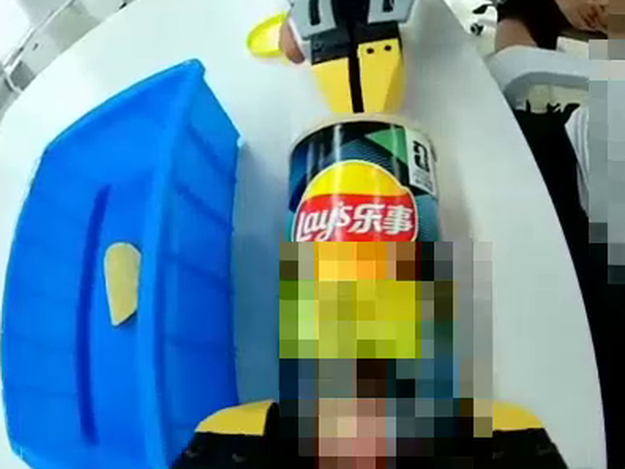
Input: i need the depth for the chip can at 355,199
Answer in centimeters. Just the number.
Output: 10.7
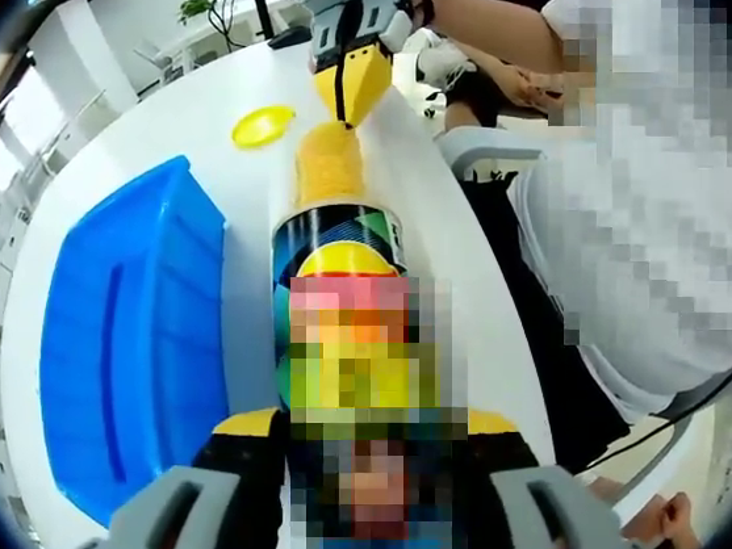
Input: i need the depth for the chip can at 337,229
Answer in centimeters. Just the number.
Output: 10.9
